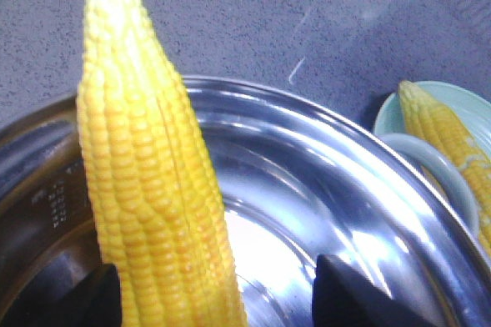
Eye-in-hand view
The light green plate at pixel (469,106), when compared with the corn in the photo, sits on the right.
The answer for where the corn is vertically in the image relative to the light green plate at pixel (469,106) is down.
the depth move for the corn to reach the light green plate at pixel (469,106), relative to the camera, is farther
